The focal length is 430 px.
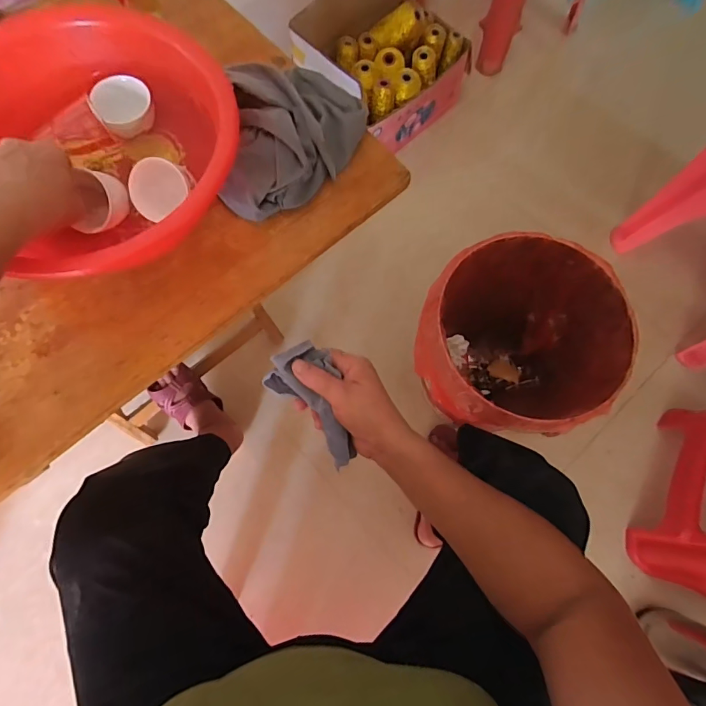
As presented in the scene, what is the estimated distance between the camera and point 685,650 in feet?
2.230

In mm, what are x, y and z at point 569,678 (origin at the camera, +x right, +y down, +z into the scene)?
(148, 222, 282)

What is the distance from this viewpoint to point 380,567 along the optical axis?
2.726ft

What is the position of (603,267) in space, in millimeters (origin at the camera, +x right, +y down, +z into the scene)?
(405, -137, 682)

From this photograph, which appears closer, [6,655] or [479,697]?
[479,697]

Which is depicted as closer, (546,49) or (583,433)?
(583,433)

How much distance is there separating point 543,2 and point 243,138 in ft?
4.508

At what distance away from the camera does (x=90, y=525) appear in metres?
0.450

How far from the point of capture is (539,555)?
1.098ft

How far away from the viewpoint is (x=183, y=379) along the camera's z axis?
2.677 ft

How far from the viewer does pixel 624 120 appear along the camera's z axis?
3.608 feet

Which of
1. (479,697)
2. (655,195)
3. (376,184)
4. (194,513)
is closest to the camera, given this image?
(479,697)

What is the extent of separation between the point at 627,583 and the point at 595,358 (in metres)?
0.465

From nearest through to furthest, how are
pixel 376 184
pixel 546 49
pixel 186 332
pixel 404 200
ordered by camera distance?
pixel 186 332 → pixel 376 184 → pixel 404 200 → pixel 546 49

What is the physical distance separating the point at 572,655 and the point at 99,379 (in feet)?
1.431

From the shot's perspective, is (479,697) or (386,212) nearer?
(479,697)

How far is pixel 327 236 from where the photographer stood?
1.446ft

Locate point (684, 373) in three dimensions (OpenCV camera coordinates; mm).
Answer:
(765, 48, 964)

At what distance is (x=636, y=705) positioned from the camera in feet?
0.807

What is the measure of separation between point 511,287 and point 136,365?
0.718m

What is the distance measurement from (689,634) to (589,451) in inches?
13.02

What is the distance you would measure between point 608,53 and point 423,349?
106.3cm

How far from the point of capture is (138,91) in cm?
42.1
